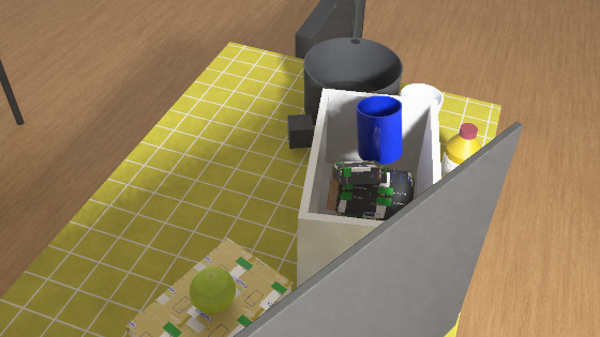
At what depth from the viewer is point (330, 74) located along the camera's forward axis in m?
1.31

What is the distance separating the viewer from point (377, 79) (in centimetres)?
129.8

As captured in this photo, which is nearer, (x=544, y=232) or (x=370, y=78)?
(x=370, y=78)

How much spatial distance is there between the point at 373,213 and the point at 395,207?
0.04 meters

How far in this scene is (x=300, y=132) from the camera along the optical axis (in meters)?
1.15

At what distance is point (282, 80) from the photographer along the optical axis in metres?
1.33

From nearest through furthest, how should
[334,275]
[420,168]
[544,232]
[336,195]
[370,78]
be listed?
1. [334,275]
2. [336,195]
3. [420,168]
4. [370,78]
5. [544,232]

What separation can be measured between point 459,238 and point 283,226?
1.526ft

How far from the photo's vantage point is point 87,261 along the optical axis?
98.0cm

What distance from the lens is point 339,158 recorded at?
1131mm

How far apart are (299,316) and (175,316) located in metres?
0.44

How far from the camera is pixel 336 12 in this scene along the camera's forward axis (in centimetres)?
229.4

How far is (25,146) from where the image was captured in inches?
96.02

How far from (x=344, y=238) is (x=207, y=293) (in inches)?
7.81

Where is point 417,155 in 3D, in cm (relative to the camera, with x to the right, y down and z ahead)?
(21.8, -2.4, 109.7)

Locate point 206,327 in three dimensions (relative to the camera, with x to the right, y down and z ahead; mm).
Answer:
(-125, 213, 824)

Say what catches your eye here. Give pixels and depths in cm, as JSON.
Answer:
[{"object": "cube", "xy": [300, 131], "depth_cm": 114.4}, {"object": "jar", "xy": [372, 196], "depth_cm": 95.2}, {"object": "book", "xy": [195, 330], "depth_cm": 82.2}, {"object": "mug", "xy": [379, 128], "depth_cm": 92.3}]
